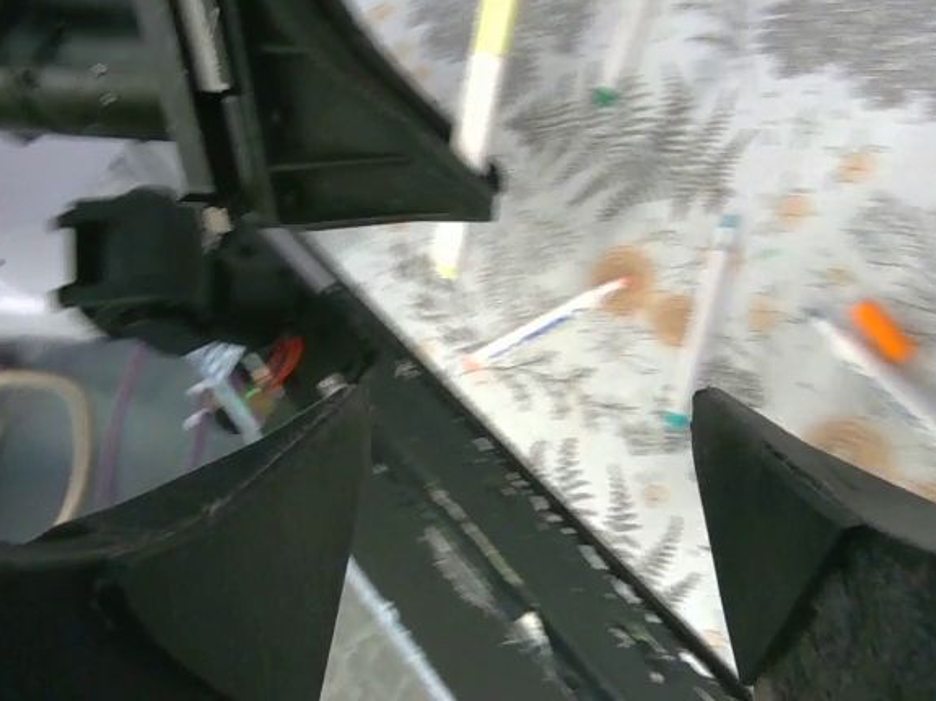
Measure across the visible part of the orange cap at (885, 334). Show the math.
Real size ≈ 3.3 cm
Edges: (855, 304), (909, 359)
Size in the image = sqrt((909 - 855)^2 + (359 - 304)^2) = 77 px
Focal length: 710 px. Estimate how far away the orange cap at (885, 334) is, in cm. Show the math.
Distance = focal length * real size / size in the image = 710 * 3.3 / 77 = 30.4 cm
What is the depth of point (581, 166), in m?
0.42
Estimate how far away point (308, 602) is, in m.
0.11
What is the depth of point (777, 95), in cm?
37.0
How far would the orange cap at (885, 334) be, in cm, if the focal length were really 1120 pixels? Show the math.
Distance = focal length * real size / size in the image = 1120 * 3.3 / 77 = 48.0 cm
